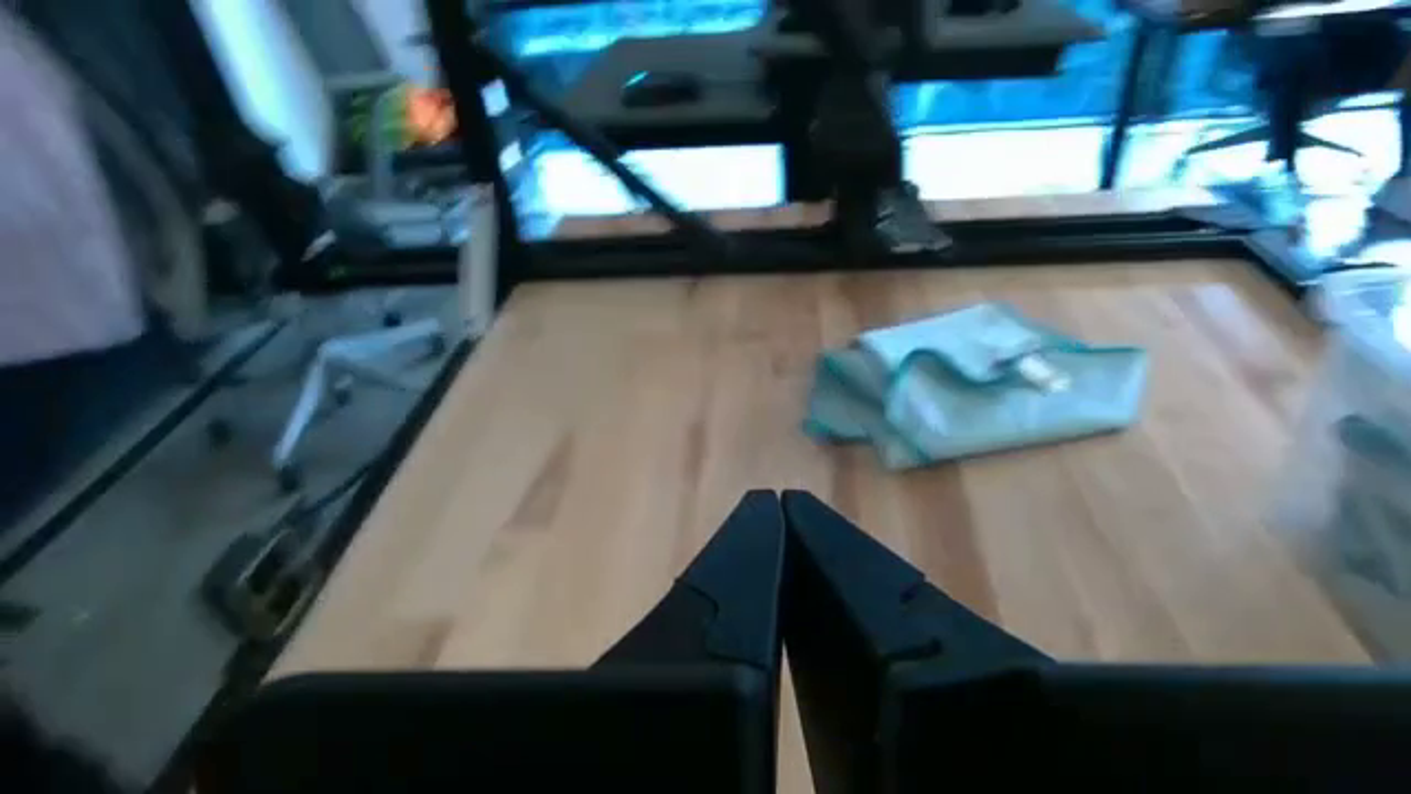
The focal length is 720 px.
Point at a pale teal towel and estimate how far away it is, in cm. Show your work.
Location: (957, 384)
Endpoints: (808, 411), (1140, 350)
Apparent size = √((1140 - 808)² + (411 - 350)²) = 338 px
Actual size ≈ 26.4 cm
Distance = focal length · actual size / apparent size = 720 · 26.4 / 338 = 56.2 cm
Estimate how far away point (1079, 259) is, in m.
0.711
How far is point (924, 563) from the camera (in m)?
0.425
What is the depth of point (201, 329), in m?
1.616
